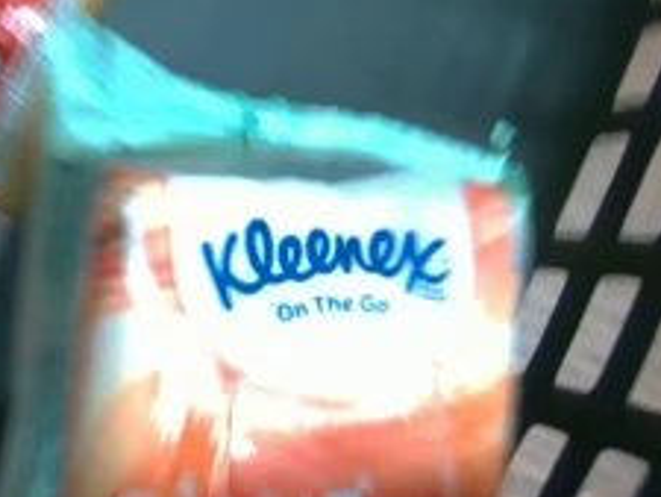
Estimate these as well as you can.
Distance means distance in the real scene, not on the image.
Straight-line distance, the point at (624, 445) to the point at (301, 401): 0.109 m.
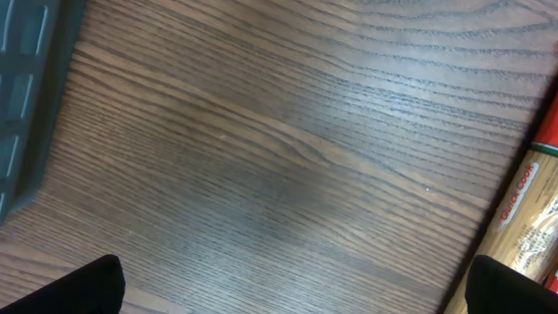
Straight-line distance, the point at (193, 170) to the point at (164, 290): 0.101 m.
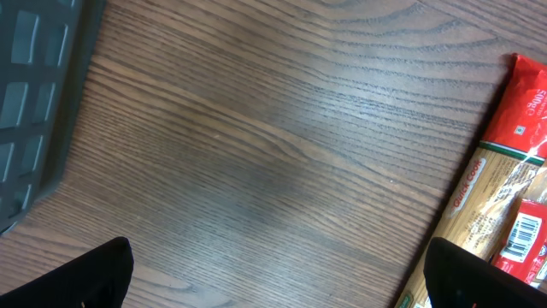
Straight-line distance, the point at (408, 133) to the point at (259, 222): 0.142 m.
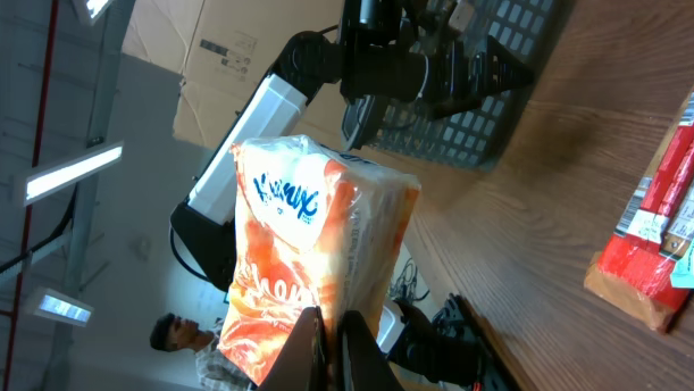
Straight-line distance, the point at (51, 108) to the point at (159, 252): 1.600 m.
